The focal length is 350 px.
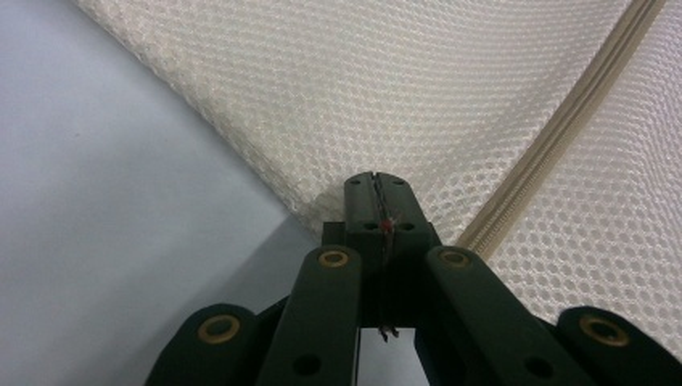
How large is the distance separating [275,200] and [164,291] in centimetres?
3.9

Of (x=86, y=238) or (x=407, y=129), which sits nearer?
(x=86, y=238)

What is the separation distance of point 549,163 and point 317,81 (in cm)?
9.0

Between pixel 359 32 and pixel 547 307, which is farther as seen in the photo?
pixel 359 32

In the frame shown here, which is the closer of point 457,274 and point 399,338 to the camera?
point 457,274

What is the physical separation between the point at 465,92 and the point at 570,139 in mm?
45

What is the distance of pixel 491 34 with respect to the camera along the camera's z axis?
0.491 ft

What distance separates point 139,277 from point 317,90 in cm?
7.8

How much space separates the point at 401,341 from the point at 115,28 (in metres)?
0.128

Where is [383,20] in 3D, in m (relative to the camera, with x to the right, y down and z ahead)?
(0.016, -0.067, 0.135)

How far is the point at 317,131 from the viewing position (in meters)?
0.114

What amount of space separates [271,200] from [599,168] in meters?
0.125

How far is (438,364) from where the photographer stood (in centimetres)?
6.8

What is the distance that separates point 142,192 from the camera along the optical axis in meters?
0.099

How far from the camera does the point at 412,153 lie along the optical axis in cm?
12.1

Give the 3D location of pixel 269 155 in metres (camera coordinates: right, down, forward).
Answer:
(-0.022, -0.012, 0.107)

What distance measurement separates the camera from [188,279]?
0.095 m

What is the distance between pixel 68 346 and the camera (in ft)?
0.278

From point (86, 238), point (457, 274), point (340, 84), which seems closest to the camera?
point (457, 274)

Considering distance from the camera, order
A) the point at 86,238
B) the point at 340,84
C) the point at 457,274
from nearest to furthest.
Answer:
the point at 457,274
the point at 86,238
the point at 340,84

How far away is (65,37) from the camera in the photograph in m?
0.107

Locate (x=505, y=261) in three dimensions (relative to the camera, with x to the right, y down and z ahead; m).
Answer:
(0.048, 0.020, 0.101)

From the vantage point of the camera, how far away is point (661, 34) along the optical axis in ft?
0.557
